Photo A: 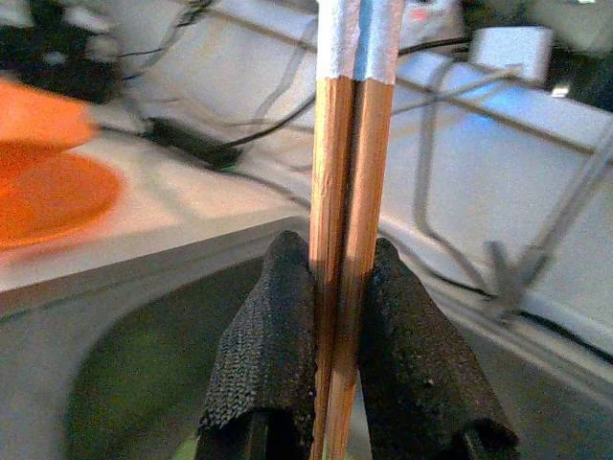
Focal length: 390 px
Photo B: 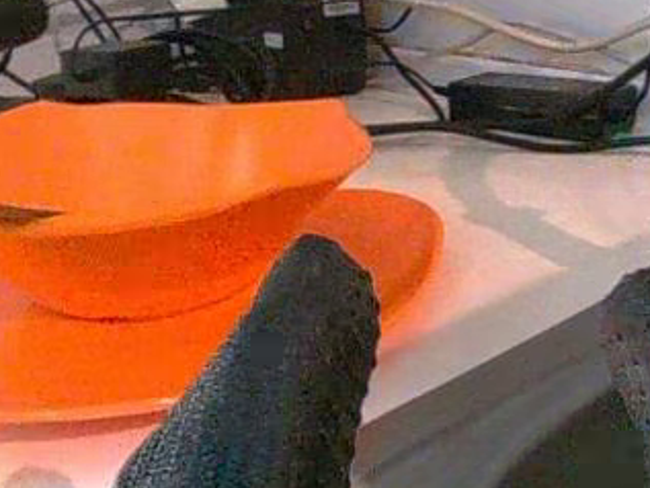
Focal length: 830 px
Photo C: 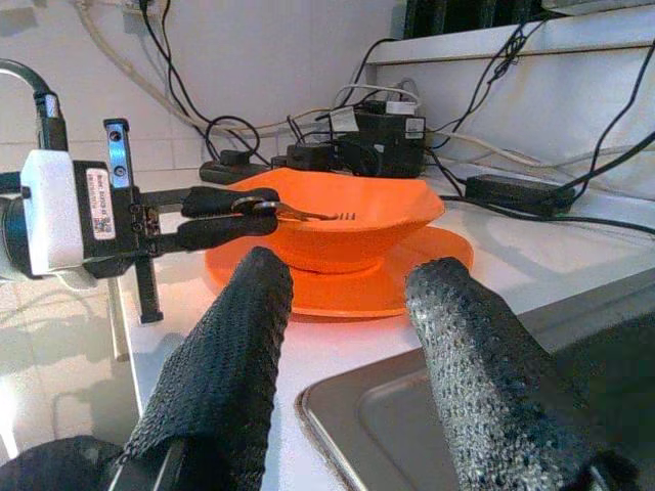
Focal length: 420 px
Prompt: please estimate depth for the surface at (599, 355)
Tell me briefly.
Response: Looks like 28.0 cm.

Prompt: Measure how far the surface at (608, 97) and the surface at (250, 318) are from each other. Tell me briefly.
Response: About 57.3 cm apart.

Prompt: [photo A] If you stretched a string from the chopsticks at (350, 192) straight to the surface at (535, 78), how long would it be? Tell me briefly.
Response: Best guess: 41.4 cm.

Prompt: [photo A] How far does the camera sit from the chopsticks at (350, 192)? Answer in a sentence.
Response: The camera is 7.4 cm from the chopsticks at (350, 192).

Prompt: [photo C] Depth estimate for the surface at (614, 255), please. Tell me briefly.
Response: Close to 40.8 cm.

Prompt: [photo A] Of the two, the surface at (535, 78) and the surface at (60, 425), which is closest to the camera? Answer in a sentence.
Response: The surface at (60, 425) is closer.

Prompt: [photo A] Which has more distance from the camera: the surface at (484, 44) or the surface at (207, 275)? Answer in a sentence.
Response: It's the surface at (484, 44).

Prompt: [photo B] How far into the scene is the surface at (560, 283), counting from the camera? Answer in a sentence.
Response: It's roughly 33.9 cm from the lens.

